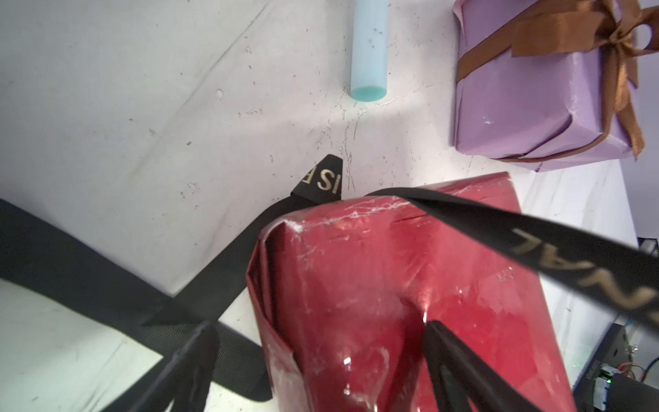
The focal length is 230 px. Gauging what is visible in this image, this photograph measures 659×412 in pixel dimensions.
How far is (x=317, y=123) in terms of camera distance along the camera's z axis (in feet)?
0.536

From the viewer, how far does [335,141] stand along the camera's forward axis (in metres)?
0.169

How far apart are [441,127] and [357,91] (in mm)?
99

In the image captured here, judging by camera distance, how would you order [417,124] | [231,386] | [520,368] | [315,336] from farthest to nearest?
[417,124]
[231,386]
[520,368]
[315,336]

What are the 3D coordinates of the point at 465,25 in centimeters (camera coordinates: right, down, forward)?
(13.2, -15.5, 21.5)

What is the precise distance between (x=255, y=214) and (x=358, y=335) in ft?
0.303

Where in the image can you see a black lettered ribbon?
(535, 235)

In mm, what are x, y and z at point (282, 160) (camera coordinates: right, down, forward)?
(-27, -26, 153)

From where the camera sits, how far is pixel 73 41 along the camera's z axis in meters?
0.112

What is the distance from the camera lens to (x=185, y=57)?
5.18 inches

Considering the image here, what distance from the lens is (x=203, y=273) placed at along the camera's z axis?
0.132 meters

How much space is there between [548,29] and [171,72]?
0.752ft

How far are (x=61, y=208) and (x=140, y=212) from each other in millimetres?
31

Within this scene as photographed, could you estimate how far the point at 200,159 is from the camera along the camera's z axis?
0.133 meters

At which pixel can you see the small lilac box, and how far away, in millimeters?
(535, 100), 161 millimeters

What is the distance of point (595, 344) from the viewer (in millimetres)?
323

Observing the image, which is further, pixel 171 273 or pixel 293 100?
pixel 293 100

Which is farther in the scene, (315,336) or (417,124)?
(417,124)

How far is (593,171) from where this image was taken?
33.7 cm
